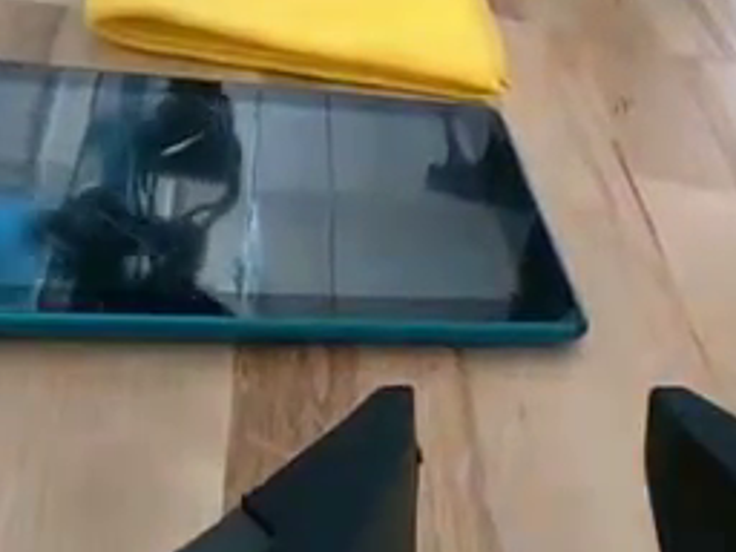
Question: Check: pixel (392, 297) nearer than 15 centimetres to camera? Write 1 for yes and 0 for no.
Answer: 0

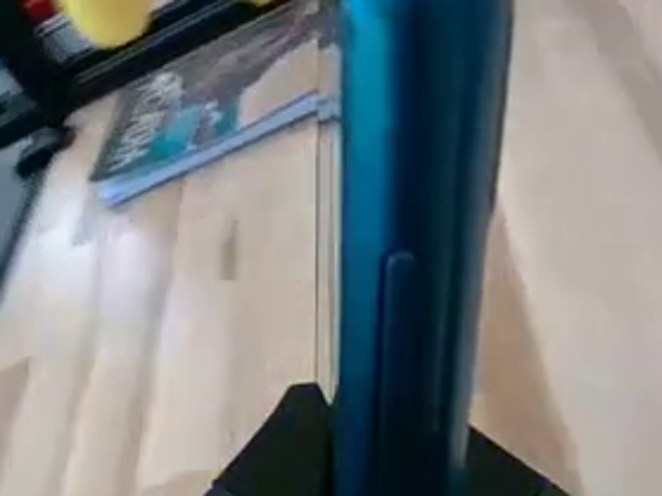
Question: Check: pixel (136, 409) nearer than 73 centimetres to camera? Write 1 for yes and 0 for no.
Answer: 1

